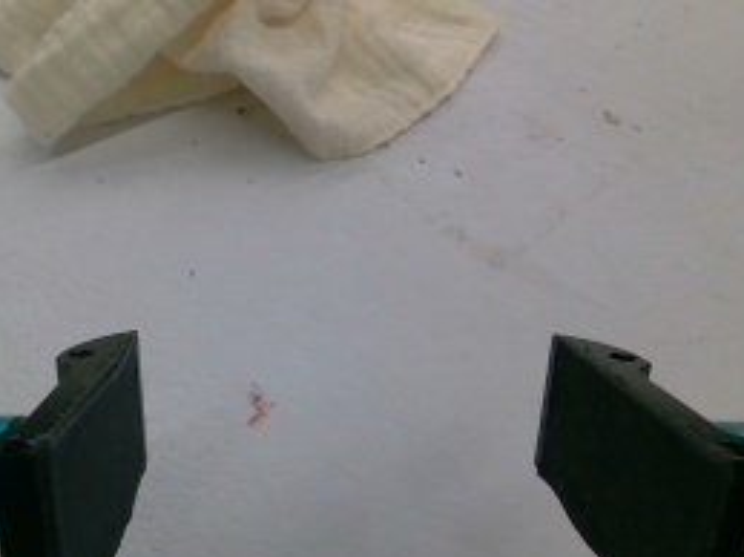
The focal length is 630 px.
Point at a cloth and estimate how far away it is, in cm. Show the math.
Location: (351, 64)
Opposite edges: (12, 78), (461, 78)
Size in pixels = 461 - 12 = 449 px
True size ~ 18.0 cm
Distance = focal length * true size / size in pixels = 630 * 18.0 / 449 = 25.3 cm
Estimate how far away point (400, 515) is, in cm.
15.4
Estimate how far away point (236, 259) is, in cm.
20.5
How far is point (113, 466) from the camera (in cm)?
8.9
